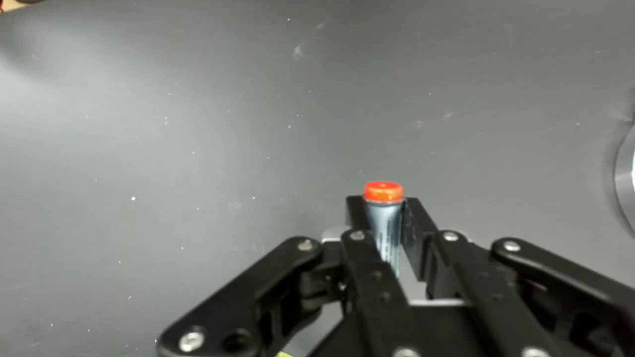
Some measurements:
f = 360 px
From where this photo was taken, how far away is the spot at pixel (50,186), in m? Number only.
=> 0.304
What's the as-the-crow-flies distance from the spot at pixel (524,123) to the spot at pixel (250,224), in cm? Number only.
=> 25.7
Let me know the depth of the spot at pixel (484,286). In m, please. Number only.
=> 0.094
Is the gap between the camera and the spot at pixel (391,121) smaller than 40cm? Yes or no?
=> yes
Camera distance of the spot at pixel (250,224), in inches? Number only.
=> 11.8
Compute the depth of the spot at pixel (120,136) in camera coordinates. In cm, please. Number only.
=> 31.5
